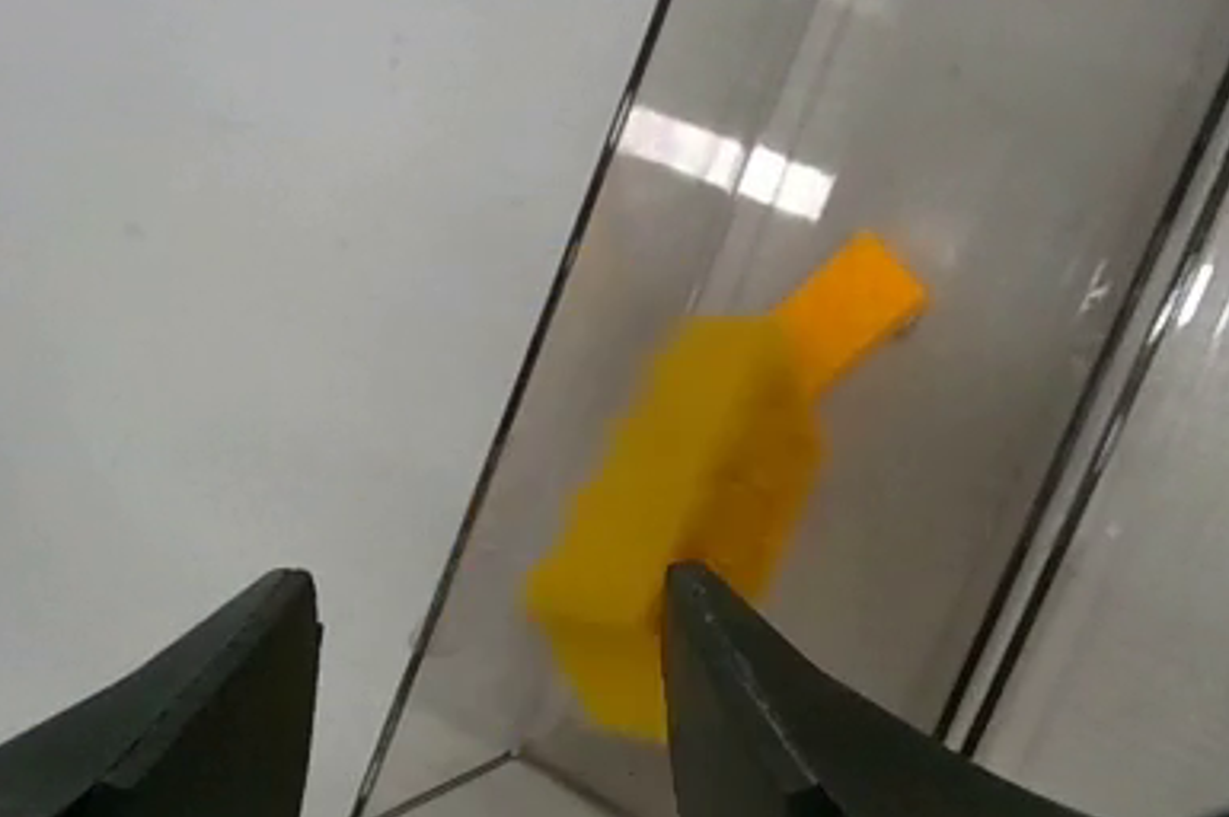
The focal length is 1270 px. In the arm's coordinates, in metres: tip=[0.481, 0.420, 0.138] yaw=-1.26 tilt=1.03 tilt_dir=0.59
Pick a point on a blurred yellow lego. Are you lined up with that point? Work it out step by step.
Blurred yellow lego: pixel (719, 499)
Where the gripper would land, going straight down: (737, 572)
Offset right in the image: about 0.010 m
Offset up in the image: about 0.012 m
Image right, in the arm's axes = (cos(yaw), sin(yaw)) = (cos(-1.26), sin(-1.26)) = (0.306, -0.952)
Image up, in the arm's axes = (-sin(yaw), cos(yaw)) = (0.952, 0.306)
Move = offset right * image right + offset up * image up = 0.010 * (0.306, -0.952) + 0.012 * (0.952, 0.306) = (0.014, -0.006) m
Goal = tip + move = (0.481, 0.420) + (0.014, -0.006) = (0.495, 0.414) m
Length of the move = sqrt(0.014^2 + (-0.006)^2) = 0.015 m
Lined up (within 0.02 m)? 0.015 < 0.02, so yes
